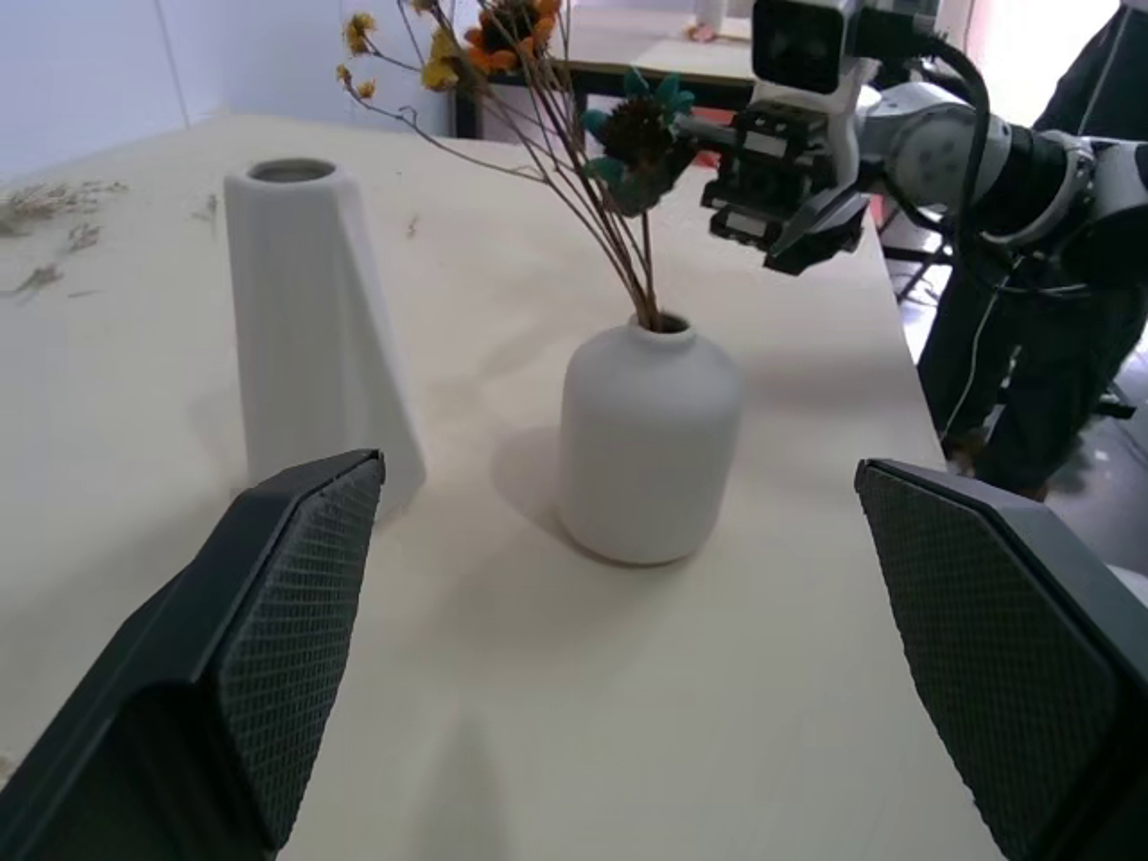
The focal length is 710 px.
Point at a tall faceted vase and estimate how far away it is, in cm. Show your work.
Location: (320, 375)
Endpoints: (237, 348), (389, 332)
Apparent size = √((389 − 237)² + (348 − 332)²) = 153 px
Actual size ≈ 5.7 cm
Distance from the camera = focal length × actual size ÷ apparent size = 710 × 5.7 ÷ 153 = 26.5 cm
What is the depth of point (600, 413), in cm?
26.5
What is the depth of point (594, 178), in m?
0.235
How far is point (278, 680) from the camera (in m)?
0.067
